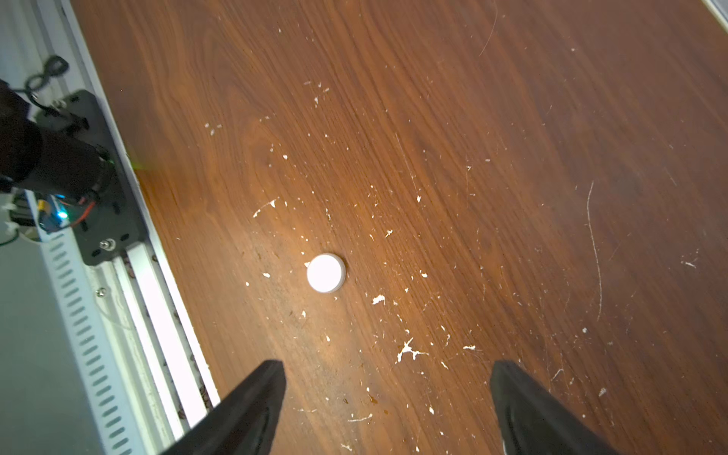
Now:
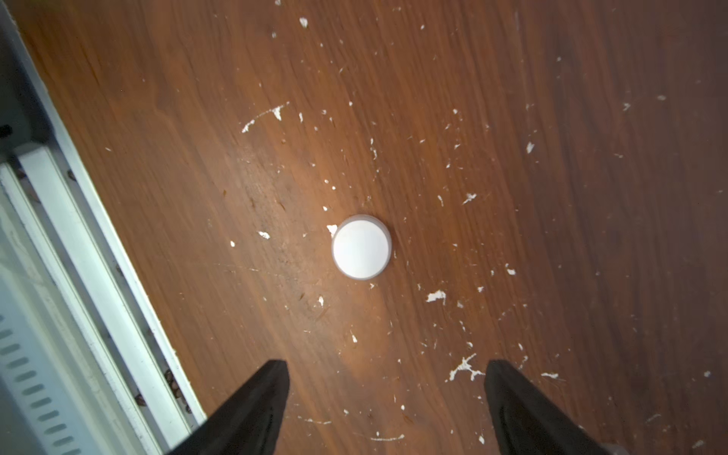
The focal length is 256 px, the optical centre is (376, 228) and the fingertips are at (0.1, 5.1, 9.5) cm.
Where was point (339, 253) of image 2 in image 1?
[311, 277]
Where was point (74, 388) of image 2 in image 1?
[137, 405]
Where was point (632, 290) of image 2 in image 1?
[509, 275]
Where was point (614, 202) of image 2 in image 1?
[479, 221]
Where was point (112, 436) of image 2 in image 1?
[158, 442]
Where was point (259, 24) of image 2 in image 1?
[262, 162]
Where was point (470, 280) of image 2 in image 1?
[399, 284]
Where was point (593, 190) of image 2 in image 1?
[464, 216]
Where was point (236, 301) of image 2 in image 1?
[249, 322]
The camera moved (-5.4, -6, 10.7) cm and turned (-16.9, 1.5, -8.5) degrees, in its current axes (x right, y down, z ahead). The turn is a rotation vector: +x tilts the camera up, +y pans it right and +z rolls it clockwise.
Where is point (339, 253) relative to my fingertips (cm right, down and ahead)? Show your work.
Same point in image 1: (311, 277)
Lens distortion: small
Without the rotation = (311, 277) rotated by (16.9, -1.5, 8.5) degrees = (303, 190)
Shift in y = 190 - 253 = -63 px
Pixels from centre = 190 - 228 = -38 px
Depth = (focal length * move down - pixels from centre * move ahead) / shift = (256 * (-6) - (-38) * 10.7) / (-63) = (-1536 - (-406.6)) / (-63) = -1129.4 / (-63) = 17.9 cm
Right of the camera = (x - centre x) * depth / focal length = (339 - 376) * 17.9 / 256 = -2.6 cm
Down from the camera = (y - centre y) * depth / focal length = (253 - 228) * 17.9 / 256 = 1.7 cm
From the fingertips = (right, down, depth) - fingertips = (-2.6, 1.7, 17.9) - (0.1, 5.1, 9.5) = (-2.7, -3.4, 8.4) cm
If I closed now, would that point be between the fingertips? no
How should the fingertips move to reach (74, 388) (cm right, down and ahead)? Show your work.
Same point in image 1: (137, 405)
Lens distortion: small
Without the rotation = (137, 405) rotated by (16.9, -1.5, 8.5) degrees = (139, 281)
Shift in y = 281 - 388 = -107 px
Pixels from centre = 281 - 228 = 53 px
Depth = (focal length * move down - pixels from centre * move ahead) / shift = (256 * (-6) - 53 * 10.7) / (-107) = (-1536 - 567.1) / (-107) = -2103.1 / (-107) = 19.7 cm
Right of the camera ≈ -23.4 cm
Down from the camera ≈ 11.5 cm
From the fingertips = (right, down, depth) - fingertips = (-23.4, 11.5, 19.7) - (0.1, 5.1, 9.5) = (-23.5, 6.4, 10.2) cm
If I closed now, would that point be between the fingertips? no
